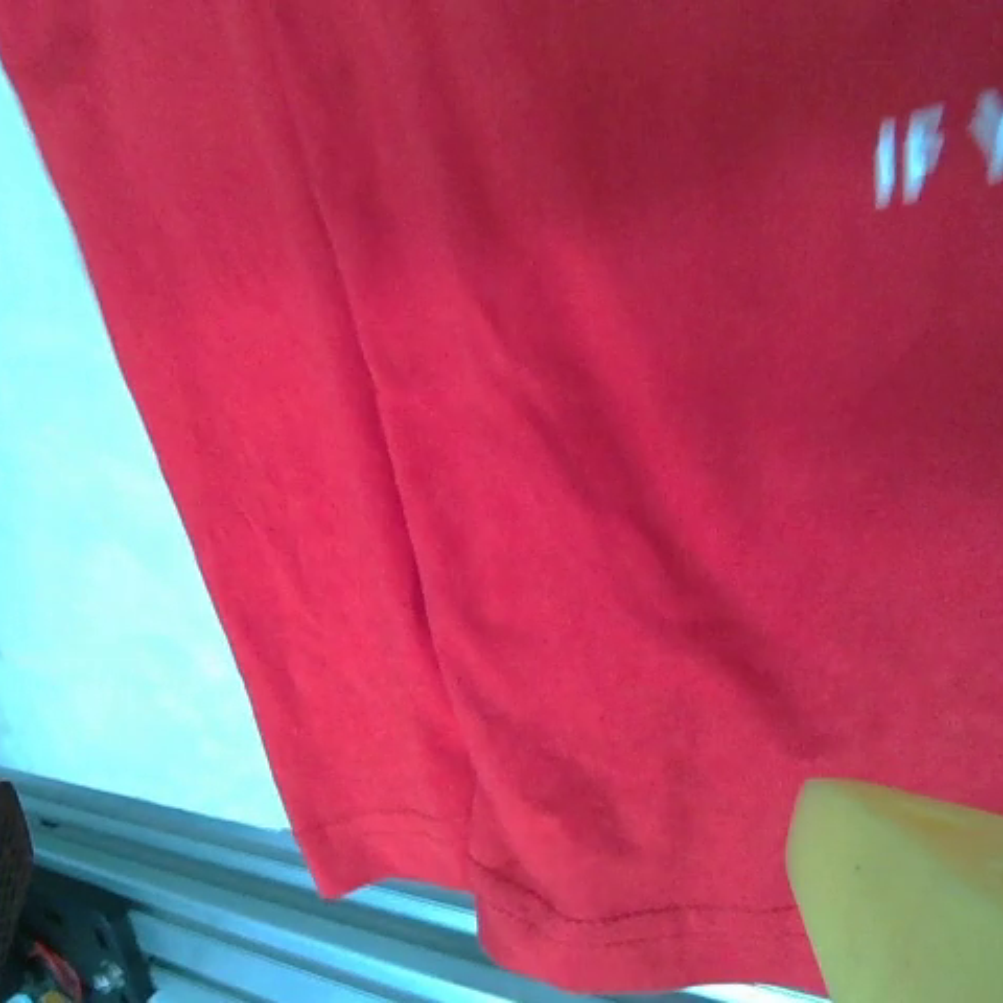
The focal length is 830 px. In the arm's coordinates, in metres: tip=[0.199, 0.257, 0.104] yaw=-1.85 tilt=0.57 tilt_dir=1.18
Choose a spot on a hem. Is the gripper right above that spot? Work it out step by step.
Hem: at (634, 945)
Where the gripper would land: (649, 540)
Error right in the picture ≈ 0.012 m
Error up in the picture ≈ -0.089 m
Picture right, in the arm's axes = (cos(yaw), sin(yaw)) = (cos(-1.85), sin(-1.85)) = (-0.276, -0.961)
Picture up, in the arm's axes = (-sin(yaw), cos(yaw)) = (0.961, -0.276)
Move = error right × picture right + error up × picture up = 0.012 × (-0.276, -0.961) + (-0.089) × (0.961, -0.276) = (-0.089, 0.013) m
Target = tip + move = (0.199, 0.257) + (-0.089, 0.013) = (0.110, 0.270) m
Length of the move = √((-0.089)² + 0.013²) = 0.090 m
Lined up (within 0.02 m)? 0.090 ≥ 0.02, so no
